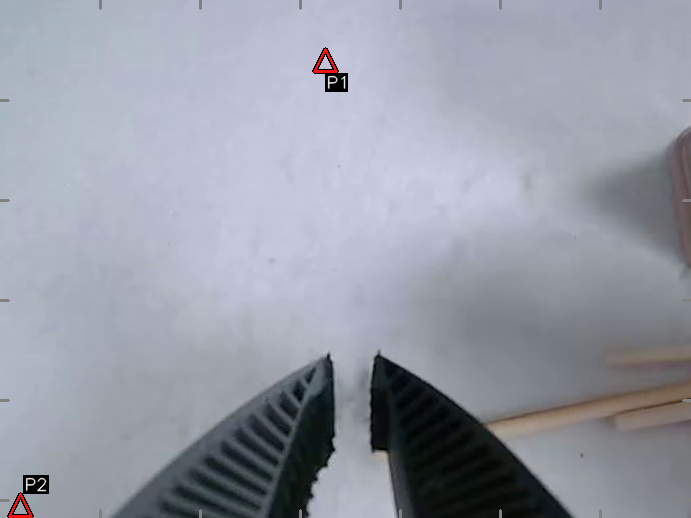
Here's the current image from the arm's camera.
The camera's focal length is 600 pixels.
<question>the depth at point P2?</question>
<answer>roughly 19.8 cm</answer>
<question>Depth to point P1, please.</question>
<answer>roughly 26.8 cm</answer>
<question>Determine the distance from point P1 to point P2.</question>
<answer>roughly 20.5 cm</answer>
